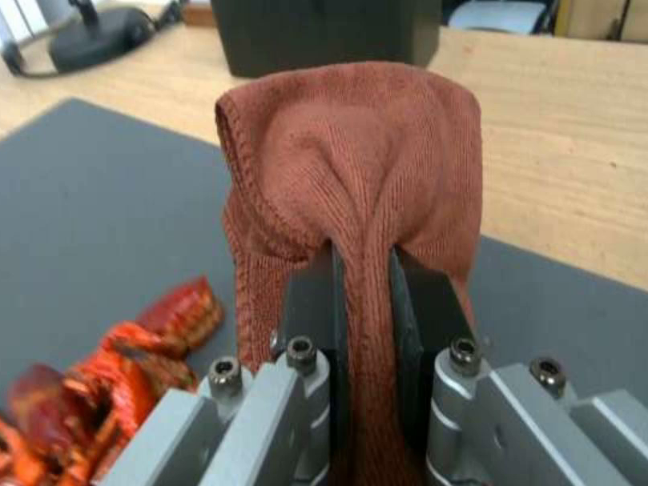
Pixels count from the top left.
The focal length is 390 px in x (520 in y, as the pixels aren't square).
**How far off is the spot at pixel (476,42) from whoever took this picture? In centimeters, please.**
about 48.1 cm

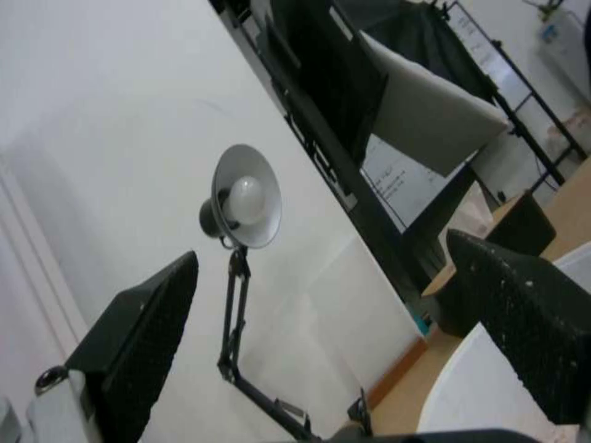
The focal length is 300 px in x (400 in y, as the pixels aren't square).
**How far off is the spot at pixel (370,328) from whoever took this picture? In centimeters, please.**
about 75.2 cm

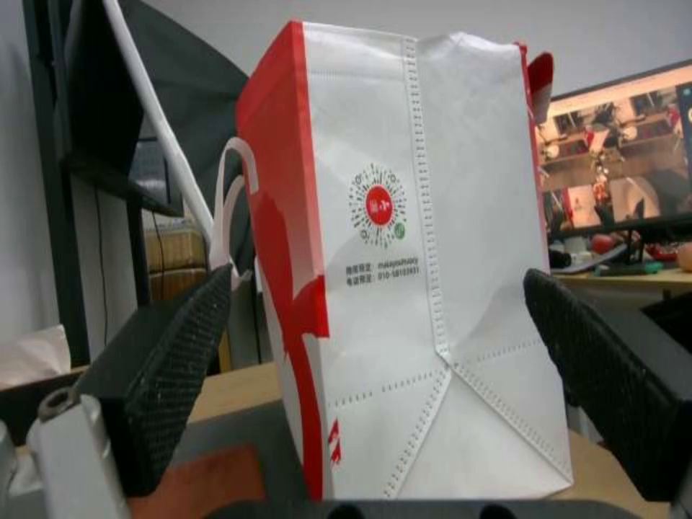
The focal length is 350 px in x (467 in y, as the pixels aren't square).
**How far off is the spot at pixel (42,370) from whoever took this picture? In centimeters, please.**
about 67.7 cm

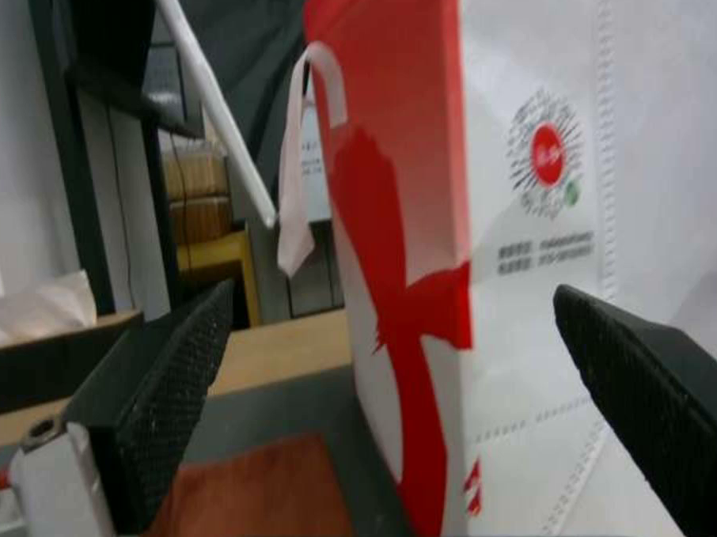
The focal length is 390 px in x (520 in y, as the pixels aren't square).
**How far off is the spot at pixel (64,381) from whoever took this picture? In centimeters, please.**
about 65.1 cm

